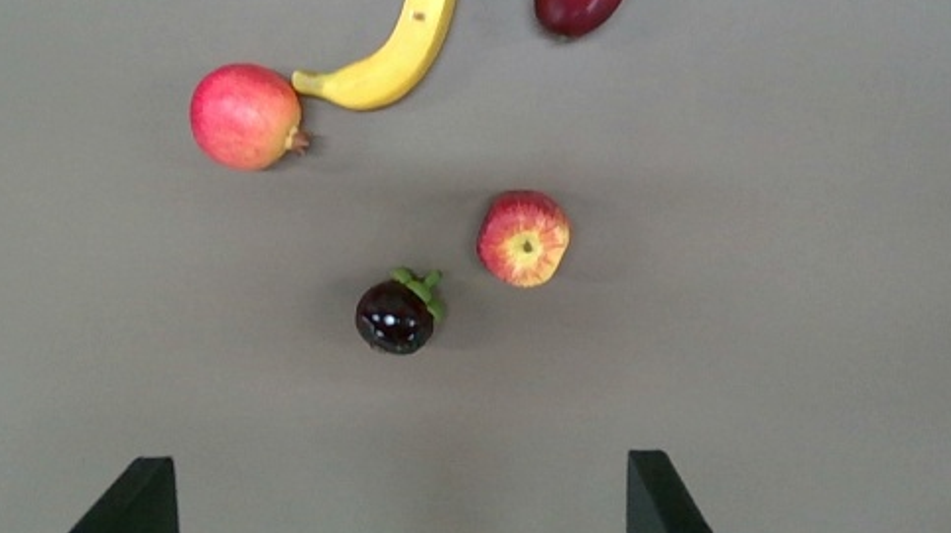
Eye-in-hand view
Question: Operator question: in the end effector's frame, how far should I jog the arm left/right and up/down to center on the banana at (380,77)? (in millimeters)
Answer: left: 44 millimeters / up: 104 millimeters

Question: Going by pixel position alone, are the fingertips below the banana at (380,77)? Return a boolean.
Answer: true

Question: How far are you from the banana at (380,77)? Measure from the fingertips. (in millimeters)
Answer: 415 millimeters

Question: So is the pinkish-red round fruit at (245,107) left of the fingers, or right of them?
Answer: left

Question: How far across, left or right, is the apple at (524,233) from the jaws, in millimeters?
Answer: right: 59 millimeters

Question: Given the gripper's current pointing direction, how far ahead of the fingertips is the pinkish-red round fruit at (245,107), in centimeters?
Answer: 37.3 centimeters

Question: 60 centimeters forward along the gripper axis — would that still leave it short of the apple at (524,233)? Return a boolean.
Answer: false

